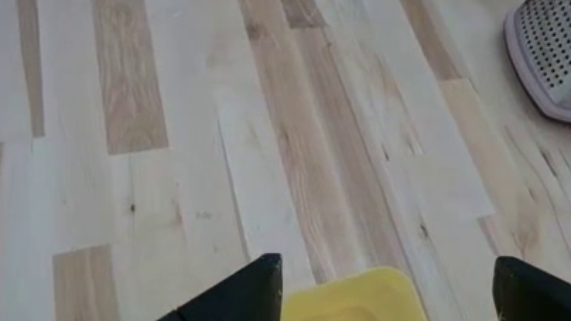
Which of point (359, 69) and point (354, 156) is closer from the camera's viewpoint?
point (354, 156)

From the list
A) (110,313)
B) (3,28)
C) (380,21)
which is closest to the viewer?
(110,313)

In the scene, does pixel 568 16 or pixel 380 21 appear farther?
pixel 380 21

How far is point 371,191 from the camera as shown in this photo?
1.276 feet

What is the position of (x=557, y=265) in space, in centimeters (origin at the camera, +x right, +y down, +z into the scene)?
(23.7, 9.1, 36.7)

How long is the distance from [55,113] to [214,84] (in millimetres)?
129

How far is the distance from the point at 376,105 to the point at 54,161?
0.28 m

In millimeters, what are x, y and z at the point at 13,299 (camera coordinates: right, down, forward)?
(-180, 93, 325)

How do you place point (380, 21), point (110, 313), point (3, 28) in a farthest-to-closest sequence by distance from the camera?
1. point (380, 21)
2. point (3, 28)
3. point (110, 313)

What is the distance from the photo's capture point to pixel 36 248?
344 millimetres

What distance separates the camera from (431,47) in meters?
0.48

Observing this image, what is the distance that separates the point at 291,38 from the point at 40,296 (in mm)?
307

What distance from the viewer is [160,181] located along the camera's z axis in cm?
37.8

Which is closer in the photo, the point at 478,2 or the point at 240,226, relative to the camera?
the point at 240,226

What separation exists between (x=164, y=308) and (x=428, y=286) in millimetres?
200

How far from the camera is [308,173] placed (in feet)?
1.29

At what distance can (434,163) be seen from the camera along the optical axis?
0.41 meters

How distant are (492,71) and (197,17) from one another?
1.006ft

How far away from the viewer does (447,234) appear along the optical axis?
1.228ft

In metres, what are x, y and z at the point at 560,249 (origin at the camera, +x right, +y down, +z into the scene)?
(0.244, 0.078, 0.375)

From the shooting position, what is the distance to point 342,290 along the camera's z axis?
12.61 inches

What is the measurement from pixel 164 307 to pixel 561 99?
40.2cm

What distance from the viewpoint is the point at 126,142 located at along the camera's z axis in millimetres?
393
